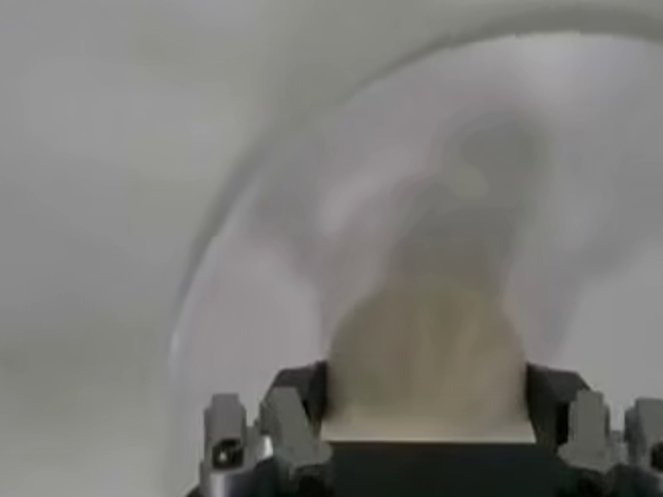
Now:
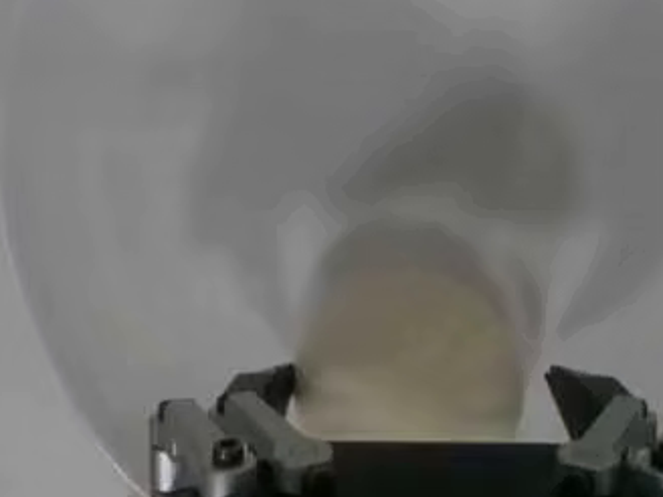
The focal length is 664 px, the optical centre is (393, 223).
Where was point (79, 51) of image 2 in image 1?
[229, 320]
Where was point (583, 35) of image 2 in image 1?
[658, 323]
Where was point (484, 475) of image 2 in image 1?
on the gripper
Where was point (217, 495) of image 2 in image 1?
on the gripper
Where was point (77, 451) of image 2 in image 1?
out of view
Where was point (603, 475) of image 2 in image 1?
on the gripper
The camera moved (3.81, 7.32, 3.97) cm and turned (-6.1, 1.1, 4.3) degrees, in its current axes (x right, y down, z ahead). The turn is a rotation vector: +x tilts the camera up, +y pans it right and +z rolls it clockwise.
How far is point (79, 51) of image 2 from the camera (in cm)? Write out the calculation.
Match in image 1: (229, 320)
Lens distortion: small
With the camera's turn undone = (229, 320) rotated by (6.1, -1.1, -4.3) degrees = (222, 261)
Shift in y = 261 - 51 = 210 px
Pixels from centre = 261 - 223 = 38 px
Depth = (focal length · move down - pixels from centre · move ahead) / shift = (664 · 7.32 - 38 · 3.97) / 210 = (4860.48 - 150.86) / 210 = 4709.62 / 210 = 22.4 cm
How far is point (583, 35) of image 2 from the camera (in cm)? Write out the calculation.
Match in image 1: (658, 323)
Lens distortion: small
With the camera's turn undone = (658, 323) rotated by (6.1, -1.1, -4.3) degrees = (645, 232)
Shift in y = 232 - 35 = 197 px
Pixels from centre = 232 - 223 = 9 px
Depth = (focal length · move down - pixels from centre · move ahead) / shift = (664 · 7.32 - 9 · 3.97) / 197 = (4860.48 - 35.73) / 197 = 4824.75 / 197 = 24.5 cm
